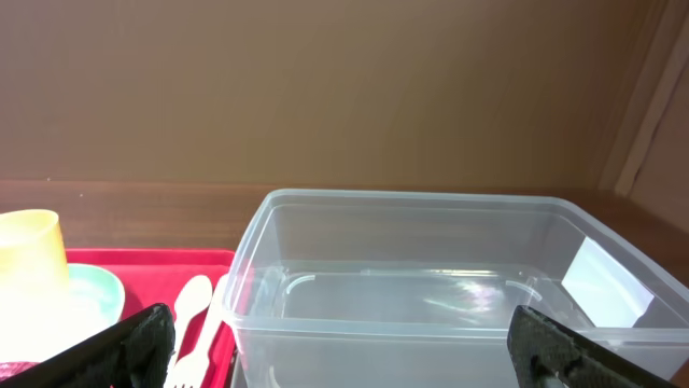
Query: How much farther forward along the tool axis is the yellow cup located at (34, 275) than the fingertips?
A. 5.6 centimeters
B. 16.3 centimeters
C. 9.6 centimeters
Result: B
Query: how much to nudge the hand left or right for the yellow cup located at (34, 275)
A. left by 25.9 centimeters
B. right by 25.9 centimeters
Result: A
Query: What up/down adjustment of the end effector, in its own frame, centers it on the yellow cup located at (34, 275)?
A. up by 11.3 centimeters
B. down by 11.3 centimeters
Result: B
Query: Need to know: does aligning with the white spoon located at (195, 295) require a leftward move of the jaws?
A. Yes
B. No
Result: A
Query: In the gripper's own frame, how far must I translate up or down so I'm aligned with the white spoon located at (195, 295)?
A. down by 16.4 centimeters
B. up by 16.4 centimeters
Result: A
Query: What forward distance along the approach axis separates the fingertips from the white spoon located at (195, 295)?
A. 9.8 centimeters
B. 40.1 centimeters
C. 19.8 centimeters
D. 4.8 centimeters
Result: C
